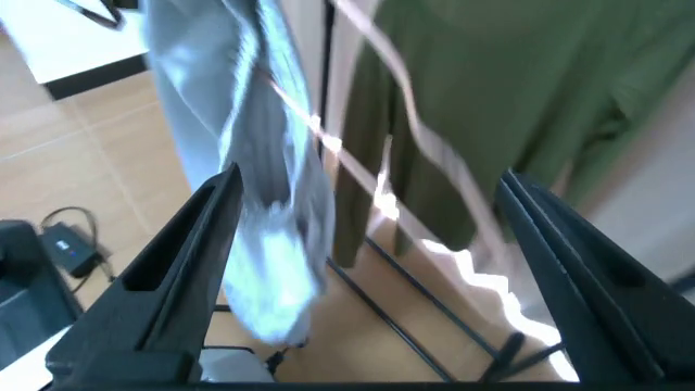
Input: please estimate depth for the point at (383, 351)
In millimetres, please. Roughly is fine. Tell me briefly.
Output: It's 1018 mm away.
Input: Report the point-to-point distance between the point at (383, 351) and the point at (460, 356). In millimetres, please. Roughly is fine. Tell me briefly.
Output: Around 220 mm.
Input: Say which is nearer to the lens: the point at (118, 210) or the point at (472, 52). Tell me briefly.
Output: It looks like the point at (472, 52) is nearer.
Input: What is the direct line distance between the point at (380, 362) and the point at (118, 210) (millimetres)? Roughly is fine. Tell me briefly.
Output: About 1100 mm.
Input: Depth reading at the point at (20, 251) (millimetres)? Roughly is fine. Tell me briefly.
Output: It's roughly 491 mm from the lens.
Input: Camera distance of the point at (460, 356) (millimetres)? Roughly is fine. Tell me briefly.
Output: Approximately 1008 mm.
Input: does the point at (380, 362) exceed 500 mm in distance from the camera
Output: Yes
